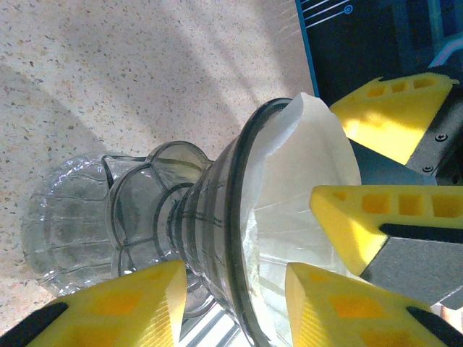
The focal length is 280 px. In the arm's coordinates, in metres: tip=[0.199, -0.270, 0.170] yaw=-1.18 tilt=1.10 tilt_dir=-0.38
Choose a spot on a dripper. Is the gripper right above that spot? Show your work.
Dripper: pixel (210, 217)
Where the gripper would land: (193, 271)
Error right in the image: about -0.010 m (as if seen from straight overhead; perspective puts the point's pixel right of the landing spot)
Error up in the image: about 0.019 m
Image right, in the arm's axes = (cos(yaw), sin(yaw)) = (cos(-1.18), sin(-1.18)) = (0.381, -0.925)
Image up, in the arm's axes = (-sin(yaw), cos(yaw)) = (0.925, 0.381)
Move = error right * image right + error up * image up = -0.010 * (0.381, -0.925) + 0.019 * (0.925, 0.381) = (0.014, 0.016) m
New position = tip + move = (0.199, -0.270) + (0.014, 0.016) = (0.213, -0.254) m
Distance to move = sqrt(0.014^2 + 0.016^2) = 0.021 m
Lined up (within 0.02 m)? 0.021 >= 0.02, so no
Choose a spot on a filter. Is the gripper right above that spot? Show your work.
Filter: pixel (311, 181)
Where the gripper would land: (193, 271)
Error right in the image: about 0.058 m
Error up in the image: about 0.041 m
Image right, in the arm's axes = (cos(yaw), sin(yaw)) = (cos(-1.18), sin(-1.18)) = (0.381, -0.925)
Image up, in the arm's axes = (-sin(yaw), cos(yaw)) = (0.925, 0.381)
Move = error right * image right + error up * image up = 0.058 * (0.381, -0.925) + 0.041 * (0.925, 0.381) = (0.060, -0.038) m
New position = tip + move = (0.199, -0.270) + (0.060, -0.038) = (0.259, -0.308) m
Distance to move = sqrt(0.060^2 + (-0.038)^2) = 0.071 m
Lined up (within 0.02 m)? 0.071 >= 0.02, so no
